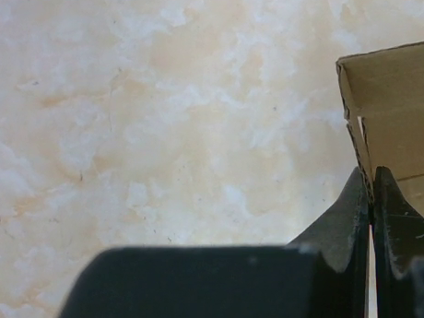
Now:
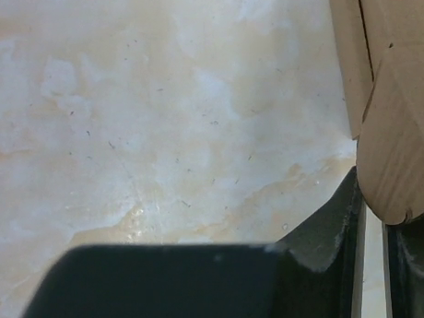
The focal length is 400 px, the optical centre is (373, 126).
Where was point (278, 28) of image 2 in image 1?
[277, 151]
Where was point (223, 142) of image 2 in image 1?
[241, 234]
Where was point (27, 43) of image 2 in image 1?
[118, 173]
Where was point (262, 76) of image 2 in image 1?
[267, 186]
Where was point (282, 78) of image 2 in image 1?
[280, 187]
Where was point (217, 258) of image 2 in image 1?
on the gripper
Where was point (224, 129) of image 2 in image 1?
[242, 225]
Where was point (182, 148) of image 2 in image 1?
[214, 239]
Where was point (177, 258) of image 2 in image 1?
on the gripper
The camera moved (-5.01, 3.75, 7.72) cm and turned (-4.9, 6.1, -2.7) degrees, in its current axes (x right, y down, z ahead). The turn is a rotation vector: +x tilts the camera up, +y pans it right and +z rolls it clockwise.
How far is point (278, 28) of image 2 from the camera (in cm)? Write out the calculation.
Match in image 1: (277, 151)
Lens distortion: small
Without the rotation = (277, 151) rotated by (4.9, -6.1, 2.7) degrees = (230, 111)
Parallax in y = 111 - 28 = 83 px
Pixels from centre = 111 - 126 = -15 px
Depth = (focal length * move down - pixels from centre * move ahead) / parallax = (400 * 3.75 - (-15) * 7.72) / 83 = (1500 - (-115.8)) / 83 = 1615.8 / 83 = 19.5 cm
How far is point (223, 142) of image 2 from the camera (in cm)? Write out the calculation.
Match in image 1: (241, 234)
Lens distortion: small
Without the rotation = (241, 234) rotated by (4.9, -6.1, 2.7) degrees = (191, 194)
Parallax in y = 194 - 142 = 52 px
Pixels from centre = 194 - 126 = 68 px
Depth = (focal length * move down - pixels from centre * move ahead) / parallax = (400 * 3.75 - 68 * 7.72) / 52 = (1500 - 524.96) / 52 = 975.04 / 52 = 18.8 cm
